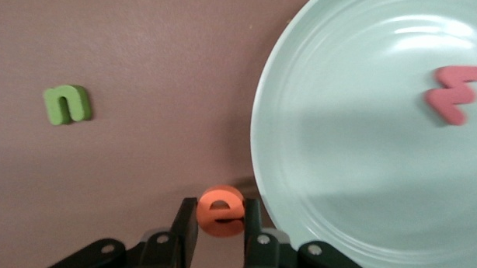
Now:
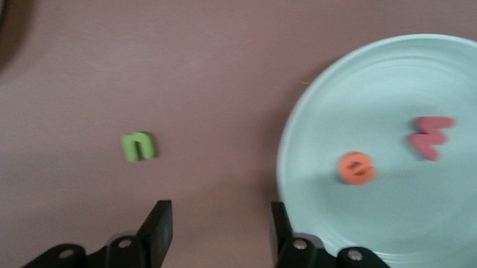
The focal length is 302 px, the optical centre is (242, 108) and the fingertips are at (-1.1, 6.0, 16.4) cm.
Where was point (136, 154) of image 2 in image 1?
[61, 113]
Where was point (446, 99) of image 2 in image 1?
[476, 42]
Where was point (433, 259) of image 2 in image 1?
[454, 258]
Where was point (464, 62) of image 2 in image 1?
out of view
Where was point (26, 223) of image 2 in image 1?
out of view
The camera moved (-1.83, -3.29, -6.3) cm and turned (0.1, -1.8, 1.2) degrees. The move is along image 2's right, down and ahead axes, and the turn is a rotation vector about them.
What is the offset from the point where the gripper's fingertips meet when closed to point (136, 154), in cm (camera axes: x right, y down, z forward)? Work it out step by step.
Match in image 1: (61, 113)
Lens distortion: small
Without the rotation = (61, 113) rotated by (-0.1, 1.8, -1.2) degrees = (74, 117)
Disparity in x = 74 - 136 = -62 px
Pixels from centre = 74 - 242 = -168 px
Depth = (focal length * move right - pixels from centre * move ahead) / disparity = (302 * (-1.83) - (-168) * (-6.3)) / (-62) = (-552.66 - 1058.4) / (-62) = -1611.06 / (-62) = 26.0 cm
Right of the camera = (x - centre x) * depth / focal length = (136 - 242) * 26.0 / 302 = -9.1 cm
Down from the camera = (y - centre y) * depth / focal length = (154 - 108) * 26.0 / 302 = 4.0 cm
Offset = (right, down, depth) - fingertips = (-9.1, 4.0, 26.0) - (-1.1, 6.0, 16.4) = (-8.0, -2.0, 9.6) cm
Would the fingertips close on that exact spot? no
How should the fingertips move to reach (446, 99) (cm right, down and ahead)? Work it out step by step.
Match in image 1: (476, 42)
Lens distortion: small
Without the rotation = (476, 42) rotated by (-0.1, 1.8, -1.2) degrees = (490, 36)
Disparity in y = 36 - 99 = -63 px
Pixels from centre = 36 - 108 = -72 px
Depth = (focal length * move down - pixels from centre * move ahead) / disparity = (302 * (-3.29) - (-72) * (-6.3)) / (-63) = (-993.58 - 453.6) / (-63) = -1447.18 / (-63) = 23.0 cm
Right of the camera ~ 15.8 cm
Down from the camera ~ -0.7 cm
Offset = (right, down, depth) - fingertips = (15.8, -0.7, 23.0) - (-1.1, 6.0, 16.4) = (16.9, -6.7, 6.6) cm
Would the fingertips close on that exact spot? no
